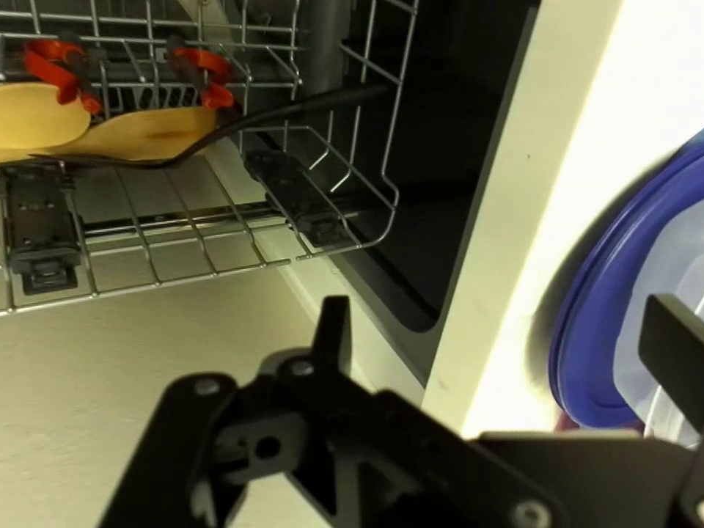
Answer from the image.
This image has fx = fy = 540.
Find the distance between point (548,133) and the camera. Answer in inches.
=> roughly 8.7 inches
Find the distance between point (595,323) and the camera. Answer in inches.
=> roughly 10.3 inches
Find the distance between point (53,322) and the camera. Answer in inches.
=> roughly 21.6 inches
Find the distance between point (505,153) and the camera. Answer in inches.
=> roughly 9.5 inches
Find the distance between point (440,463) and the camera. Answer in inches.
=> roughly 3.1 inches
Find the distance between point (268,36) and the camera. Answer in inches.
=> roughly 20.4 inches
